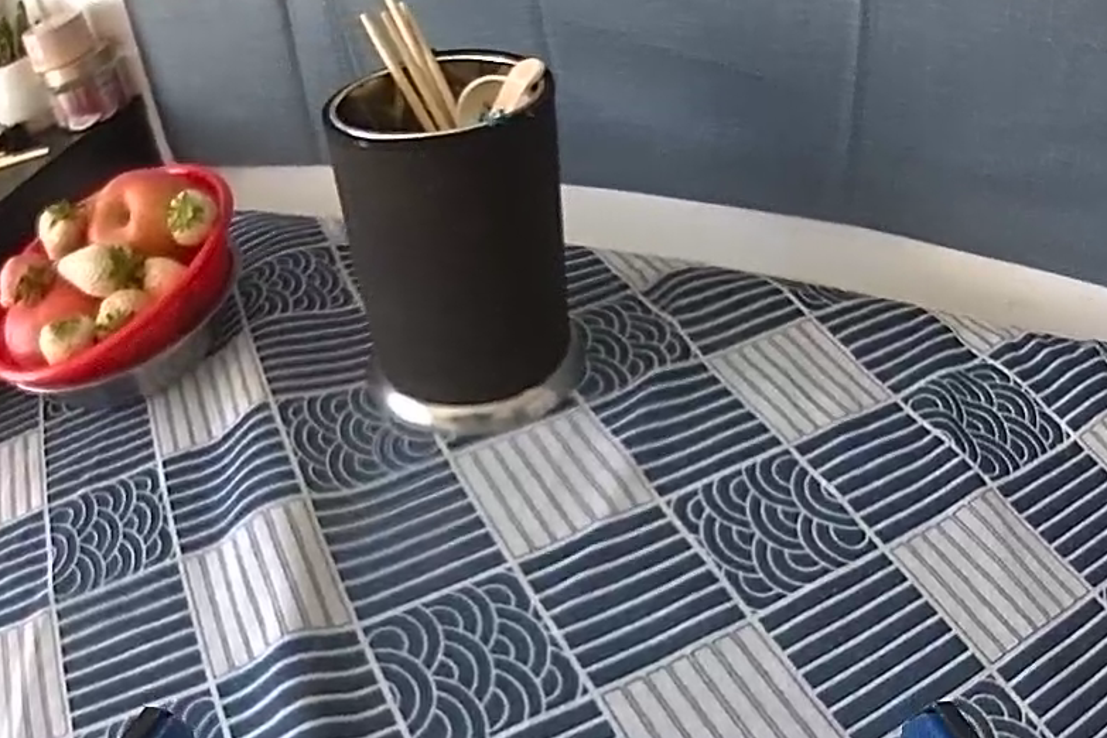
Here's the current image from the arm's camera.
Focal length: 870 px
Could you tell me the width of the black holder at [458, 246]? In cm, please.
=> 10.0 centimeters
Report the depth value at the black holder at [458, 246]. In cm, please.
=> 37.3 centimeters
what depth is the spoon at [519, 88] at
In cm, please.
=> 37.0 centimeters
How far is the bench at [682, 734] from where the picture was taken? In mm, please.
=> 322 millimeters
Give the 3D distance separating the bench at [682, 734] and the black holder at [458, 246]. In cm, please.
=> 22.5 centimeters
